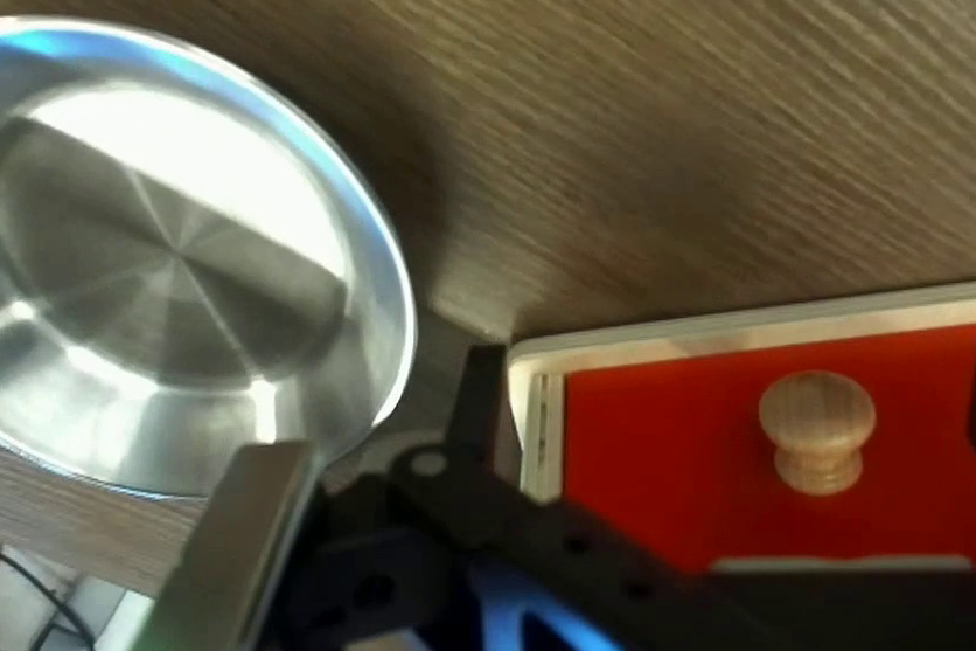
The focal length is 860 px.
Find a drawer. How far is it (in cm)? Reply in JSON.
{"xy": [688, 447], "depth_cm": 20.4}
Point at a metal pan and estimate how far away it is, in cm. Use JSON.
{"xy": [157, 255], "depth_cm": 23.1}
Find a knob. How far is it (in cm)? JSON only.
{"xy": [817, 426], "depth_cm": 18.7}
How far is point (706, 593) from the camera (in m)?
0.083
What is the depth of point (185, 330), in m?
0.242
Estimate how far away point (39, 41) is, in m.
0.184
